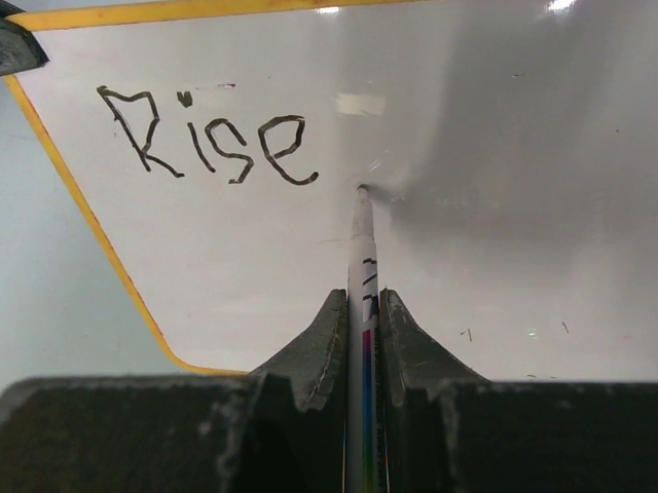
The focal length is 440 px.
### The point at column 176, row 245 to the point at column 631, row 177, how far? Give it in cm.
20.3 centimeters

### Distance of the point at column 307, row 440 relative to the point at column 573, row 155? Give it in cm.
14.9 centimeters

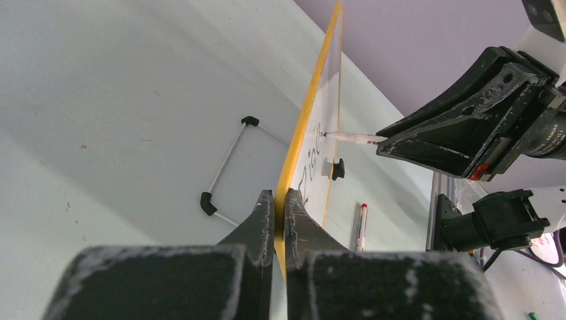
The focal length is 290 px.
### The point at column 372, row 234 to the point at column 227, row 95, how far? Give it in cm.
30.0 centimeters

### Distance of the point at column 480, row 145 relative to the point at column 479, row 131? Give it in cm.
1.2 centimeters

